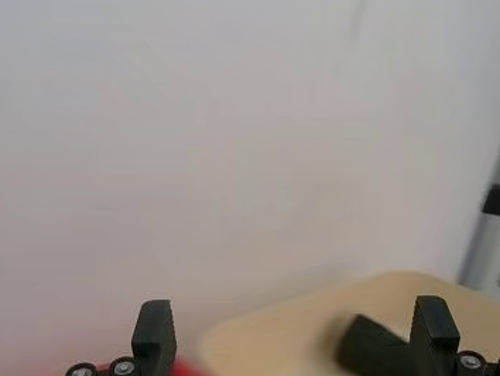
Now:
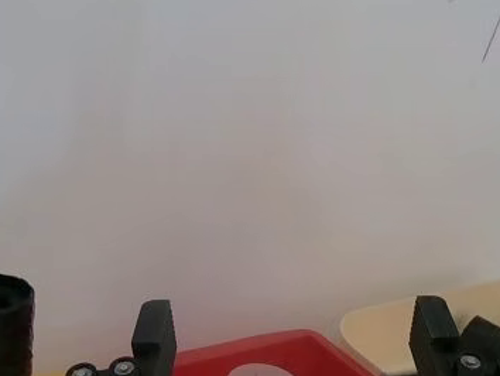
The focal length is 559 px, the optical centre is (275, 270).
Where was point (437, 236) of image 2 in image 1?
[310, 233]
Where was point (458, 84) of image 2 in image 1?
[321, 67]
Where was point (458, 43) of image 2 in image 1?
[318, 21]
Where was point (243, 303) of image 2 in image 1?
[81, 326]
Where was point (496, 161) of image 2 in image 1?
[369, 151]
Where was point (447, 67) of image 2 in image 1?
[307, 48]
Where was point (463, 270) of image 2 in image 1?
[342, 267]
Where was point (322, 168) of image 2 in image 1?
[167, 165]
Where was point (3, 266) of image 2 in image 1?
out of view
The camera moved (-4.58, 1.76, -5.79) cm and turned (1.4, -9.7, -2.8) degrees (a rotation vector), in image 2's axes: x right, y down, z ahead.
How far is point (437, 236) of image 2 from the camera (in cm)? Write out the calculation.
Match in image 1: (310, 233)
Lens distortion: small
Corrected for the turn = (310, 233) rotated by (-1.4, 9.7, 2.8) degrees = (408, 250)
Disparity in x = 408 - 437 = -29 px
Pixels from centre = 408 - 275 = 133 px
Depth = (focal length * move right - pixels from centre * move ahead) / disparity = (559 * (-4.58) - 133 * (-5.79)) / (-29) = (-2560.22 - (-770.07)) / (-29) = -1790.15 / (-29) = 61.7 cm
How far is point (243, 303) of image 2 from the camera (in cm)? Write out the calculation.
Match in image 1: (81, 326)
Lens distortion: small
Corrected for the turn = (81, 326) rotated by (-1.4, 9.7, 2.8) degrees = (179, 330)
Disparity in x = 179 - 243 = -64 px
Pixels from centre = 179 - 275 = -96 px
Depth = (focal length * move right - pixels from centre * move ahead) / disparity = (559 * (-4.58) - (-96) * (-5.79)) / (-64) = (-2560.22 - 555.84) / (-64) = -3116.06 / (-64) = 48.7 cm
